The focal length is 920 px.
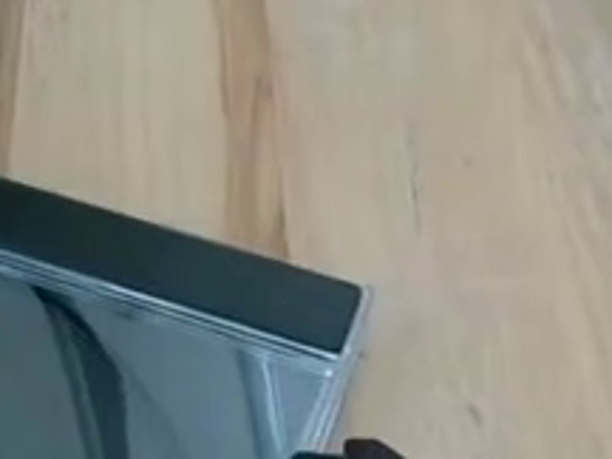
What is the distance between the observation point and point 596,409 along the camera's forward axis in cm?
13.7

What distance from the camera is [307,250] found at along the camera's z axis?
0.151 metres

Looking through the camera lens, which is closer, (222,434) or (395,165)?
(222,434)

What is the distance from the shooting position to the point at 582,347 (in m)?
0.143

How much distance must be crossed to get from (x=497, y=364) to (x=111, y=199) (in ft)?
0.223

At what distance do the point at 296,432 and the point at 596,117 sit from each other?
82 millimetres

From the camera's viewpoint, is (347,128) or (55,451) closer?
(55,451)

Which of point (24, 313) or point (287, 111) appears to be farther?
point (287, 111)

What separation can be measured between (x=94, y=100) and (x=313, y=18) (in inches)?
1.77

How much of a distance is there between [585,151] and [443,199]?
0.092ft

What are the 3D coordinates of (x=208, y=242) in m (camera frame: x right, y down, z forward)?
(-0.016, 0.002, 0.146)

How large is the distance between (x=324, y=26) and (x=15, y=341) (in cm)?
8.5

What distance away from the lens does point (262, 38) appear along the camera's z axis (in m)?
0.178

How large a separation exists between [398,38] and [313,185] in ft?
0.128

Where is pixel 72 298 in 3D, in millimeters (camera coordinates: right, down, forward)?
(-36, 11, 140)

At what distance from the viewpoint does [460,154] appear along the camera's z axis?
0.164m

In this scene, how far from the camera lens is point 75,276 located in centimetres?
14.2

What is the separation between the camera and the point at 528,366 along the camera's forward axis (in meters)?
0.141

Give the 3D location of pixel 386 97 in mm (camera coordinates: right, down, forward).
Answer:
(14, -23, 171)

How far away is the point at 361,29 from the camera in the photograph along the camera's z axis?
0.594ft

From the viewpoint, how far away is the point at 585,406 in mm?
137
